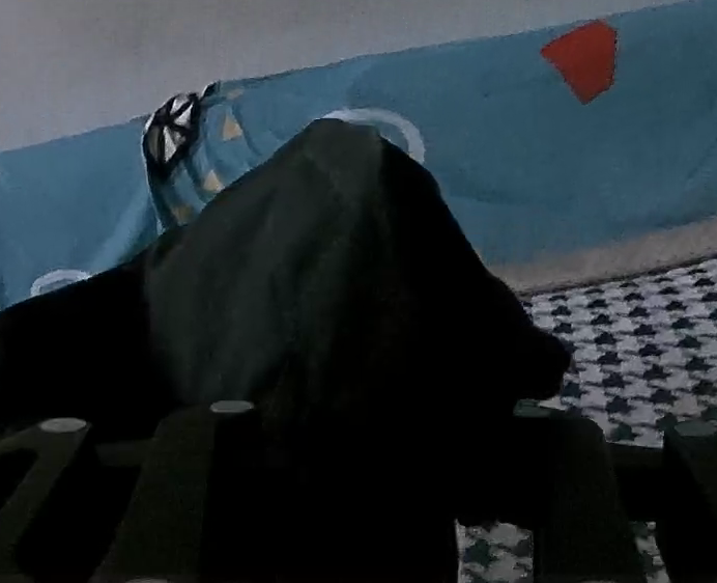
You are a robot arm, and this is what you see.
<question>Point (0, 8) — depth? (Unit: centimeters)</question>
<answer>Point (0, 8) has a depth from the camera of 64.1 cm.</answer>
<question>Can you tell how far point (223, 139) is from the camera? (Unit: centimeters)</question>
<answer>The estimated depth of point (223, 139) from the camera is 57.4 cm.</answer>
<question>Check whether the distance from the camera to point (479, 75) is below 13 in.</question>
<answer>nope</answer>
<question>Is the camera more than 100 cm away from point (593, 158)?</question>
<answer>nope</answer>
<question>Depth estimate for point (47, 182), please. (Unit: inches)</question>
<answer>Point (47, 182) sits 24.2 in from the camera.</answer>
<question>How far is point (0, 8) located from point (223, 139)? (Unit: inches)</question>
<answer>The real-world distance between point (0, 8) and point (223, 139) is approximately 11.0 in.</answer>
